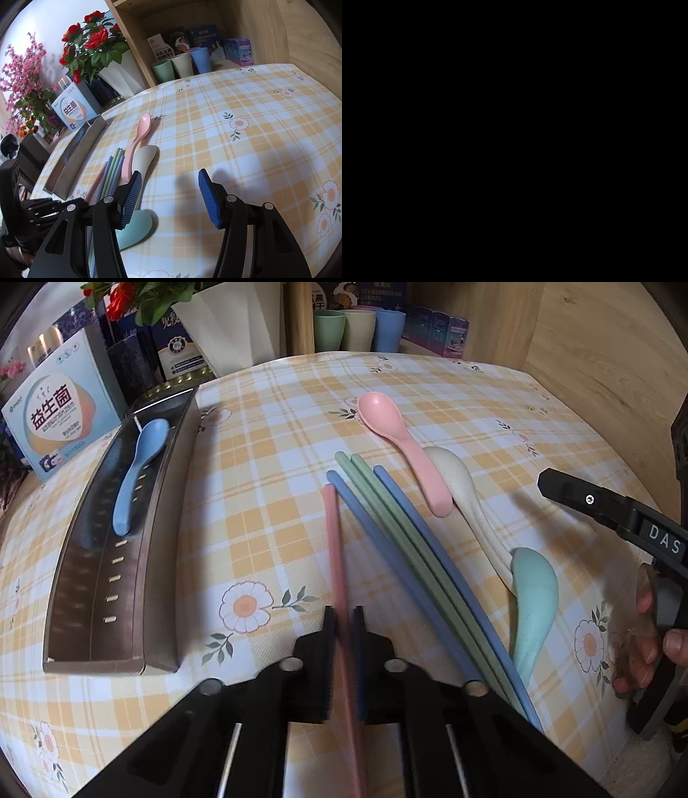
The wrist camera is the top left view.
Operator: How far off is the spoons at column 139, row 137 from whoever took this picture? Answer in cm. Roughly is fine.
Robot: 24
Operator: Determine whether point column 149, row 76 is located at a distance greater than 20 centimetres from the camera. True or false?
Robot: True
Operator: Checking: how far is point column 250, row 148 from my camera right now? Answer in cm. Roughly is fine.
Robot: 14
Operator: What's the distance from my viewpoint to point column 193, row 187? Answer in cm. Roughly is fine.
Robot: 14
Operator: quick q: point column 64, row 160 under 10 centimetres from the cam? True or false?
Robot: False
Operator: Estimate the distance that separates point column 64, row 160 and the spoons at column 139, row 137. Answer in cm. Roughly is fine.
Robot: 27
